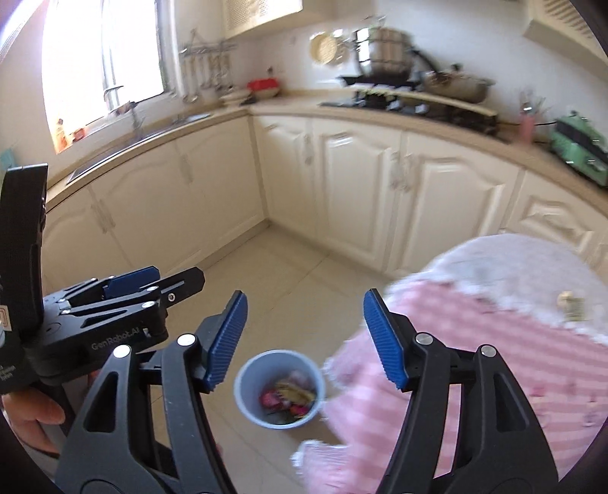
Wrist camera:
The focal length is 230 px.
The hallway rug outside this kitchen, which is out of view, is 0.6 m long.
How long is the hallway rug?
0.6 m
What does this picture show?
It shows a kitchen with cream cabinets, seen past a black gripper with blue finger pads.
How far is the pink checked tablecloth @ <475, 342> from where the picture was taken in cm? Answer in JSON.
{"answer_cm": 17.0}
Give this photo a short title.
Gripper in a cream kitchen
Camera-wise, the surface at <192, 92> or the surface at <348, 102>, which is closer? Answer in JSON.
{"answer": "surface at <348, 102>"}
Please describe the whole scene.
A kitchen has cream cabinets along two walls, with a sink under a bright window and metal pots on the stove. A table with a pink and white checked cloth stands on the right, and a light blue tub with some items in it sits on the tiled floor. Black gripper parts with blue pads are in the foreground, and part of a hand shows at the left edge.
Tell me how far it is between the surface at <467, 133> and the pink checked tablecloth @ <475, 342>. Give it in cm. Answer in JSON.
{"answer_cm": 60.0}
